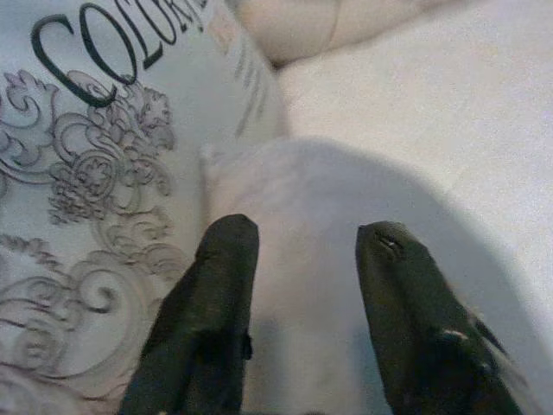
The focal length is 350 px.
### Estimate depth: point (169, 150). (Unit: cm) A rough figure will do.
24 cm.

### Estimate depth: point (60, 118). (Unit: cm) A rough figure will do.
17 cm.

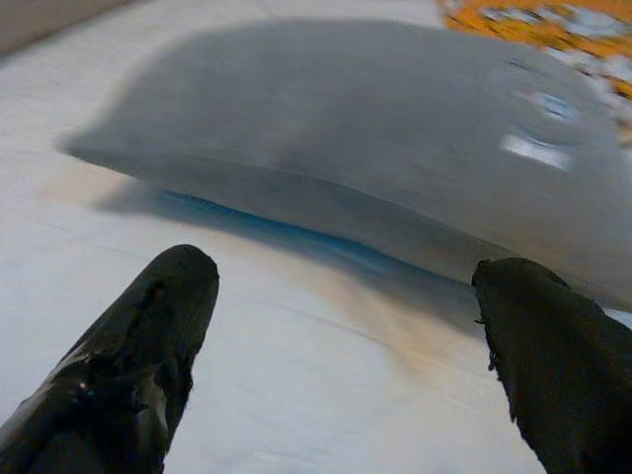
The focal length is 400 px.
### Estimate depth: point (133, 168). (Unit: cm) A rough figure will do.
32 cm.

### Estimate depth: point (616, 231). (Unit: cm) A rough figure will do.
21 cm.

